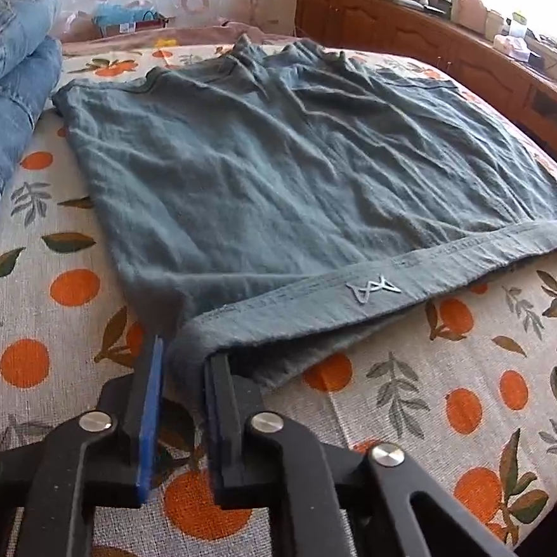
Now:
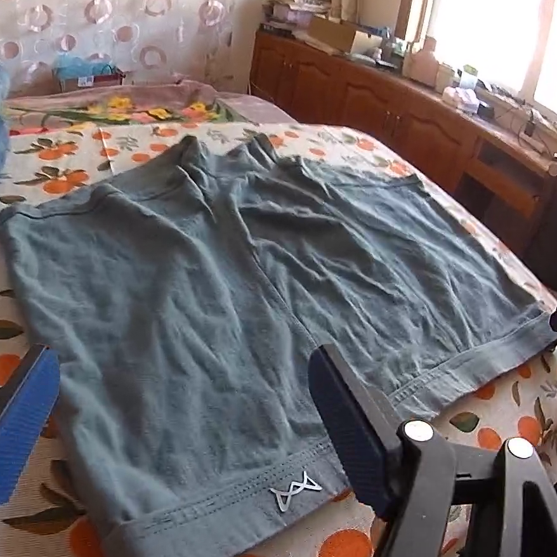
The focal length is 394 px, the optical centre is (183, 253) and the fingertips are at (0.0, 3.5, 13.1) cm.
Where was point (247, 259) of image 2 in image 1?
[303, 127]
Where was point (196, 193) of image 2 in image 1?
[248, 76]
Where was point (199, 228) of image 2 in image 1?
[253, 101]
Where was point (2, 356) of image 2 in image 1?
[70, 272]
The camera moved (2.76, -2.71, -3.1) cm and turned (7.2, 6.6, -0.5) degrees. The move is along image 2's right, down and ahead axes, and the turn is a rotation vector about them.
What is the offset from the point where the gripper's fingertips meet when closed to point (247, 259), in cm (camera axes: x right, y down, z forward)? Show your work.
Same point in image 1: (303, 127)
Lens distortion: too large to triangulate
Estimated depth ≈ 26.9 cm
Right of the camera = (x − centre x) × depth / focal length = (247 − 183) × 26.9 / 394 = 4.4 cm
Down from the camera = (y − centre y) × depth / focal length = (259 − 253) × 26.9 / 394 = 0.4 cm
Offset = (right, down, depth) − fingertips = (4.4, 0.4, 26.9) − (0.0, 3.5, 13.1) = (4.4, -3.1, 13.8) cm
If I closed now, would that point be between the fingertips? no
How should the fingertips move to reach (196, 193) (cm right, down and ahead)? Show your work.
Same point in image 1: (248, 76)
Lens distortion: too large to triangulate
Estimated depth ≈ 31.6 cm
Right of the camera = (x − centre x) × depth / focal length = (196 − 183) × 31.6 / 394 = 1.0 cm
Down from the camera = (y − centre y) × depth / focal length = (193 − 253) × 31.6 / 394 = -4.8 cm
Offset = (right, down, depth) − fingertips = (1.0, -4.8, 31.6) − (0.0, 3.5, 13.1) = (1.0, -8.3, 18.5) cm
If I closed now, would that point be between the fingertips? no
